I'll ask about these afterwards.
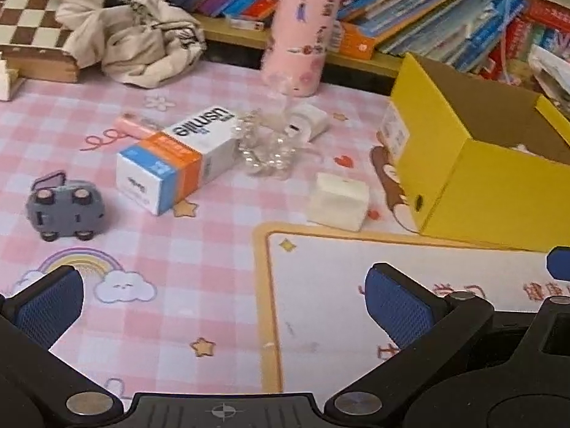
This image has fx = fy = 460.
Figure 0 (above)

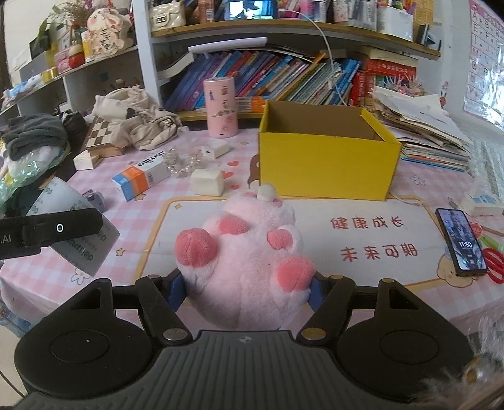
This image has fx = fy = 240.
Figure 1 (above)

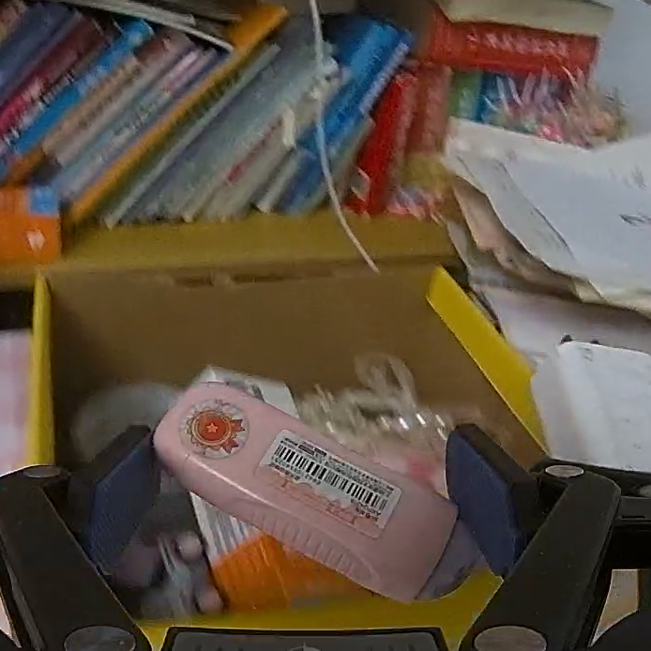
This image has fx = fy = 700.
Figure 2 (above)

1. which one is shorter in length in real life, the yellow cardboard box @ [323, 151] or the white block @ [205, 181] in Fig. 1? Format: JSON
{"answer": "white block"}
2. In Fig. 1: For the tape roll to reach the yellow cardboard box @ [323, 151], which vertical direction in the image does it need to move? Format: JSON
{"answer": "up"}
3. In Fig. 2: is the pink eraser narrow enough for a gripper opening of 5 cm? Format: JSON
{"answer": true}
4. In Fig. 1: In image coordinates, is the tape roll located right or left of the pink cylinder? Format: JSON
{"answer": "left"}
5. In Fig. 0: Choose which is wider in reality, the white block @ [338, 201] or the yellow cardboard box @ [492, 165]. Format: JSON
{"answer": "yellow cardboard box"}
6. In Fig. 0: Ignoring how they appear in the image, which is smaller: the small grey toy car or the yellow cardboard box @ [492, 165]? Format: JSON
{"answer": "small grey toy car"}
